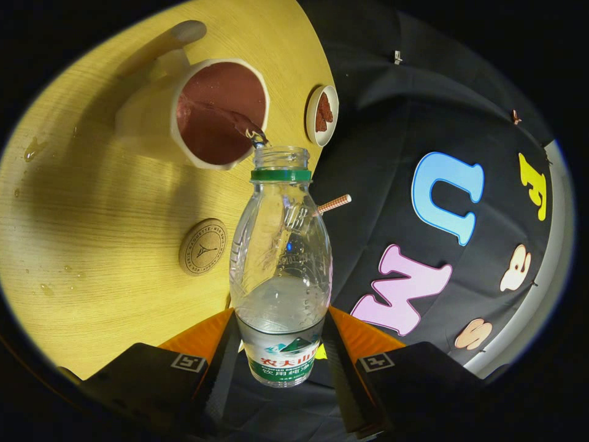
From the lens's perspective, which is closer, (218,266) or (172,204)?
(172,204)

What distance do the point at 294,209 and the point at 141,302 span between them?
0.230m

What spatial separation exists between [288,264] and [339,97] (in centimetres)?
90.8

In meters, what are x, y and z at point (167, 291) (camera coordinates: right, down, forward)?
(-0.166, 0.105, 0.210)

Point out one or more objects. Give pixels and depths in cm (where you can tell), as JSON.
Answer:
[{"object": "round table", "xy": [88, 203]}, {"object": "thin checked straw", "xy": [335, 204]}, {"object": "small white dish", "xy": [321, 114], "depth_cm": 48.6}, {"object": "cup", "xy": [219, 114]}, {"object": "bottle", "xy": [280, 269], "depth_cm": 9.5}, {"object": "round cork-coloured coaster", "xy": [204, 247], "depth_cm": 25.8}]

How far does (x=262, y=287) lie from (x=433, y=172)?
731 mm

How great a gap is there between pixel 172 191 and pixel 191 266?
4.66 inches

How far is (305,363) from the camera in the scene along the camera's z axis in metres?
0.110

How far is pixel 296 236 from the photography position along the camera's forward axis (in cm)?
9.5

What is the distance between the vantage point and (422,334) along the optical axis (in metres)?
0.543

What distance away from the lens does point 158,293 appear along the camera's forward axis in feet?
0.642

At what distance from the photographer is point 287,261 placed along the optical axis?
9.5 cm

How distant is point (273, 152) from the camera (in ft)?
0.301

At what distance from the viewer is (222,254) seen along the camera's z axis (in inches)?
11.84

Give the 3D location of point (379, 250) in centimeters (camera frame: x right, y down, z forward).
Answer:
(28.1, 11.0, 61.7)

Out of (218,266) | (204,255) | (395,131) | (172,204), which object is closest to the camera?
(172,204)

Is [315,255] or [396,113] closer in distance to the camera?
[315,255]

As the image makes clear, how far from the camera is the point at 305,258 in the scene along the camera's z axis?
0.096 m
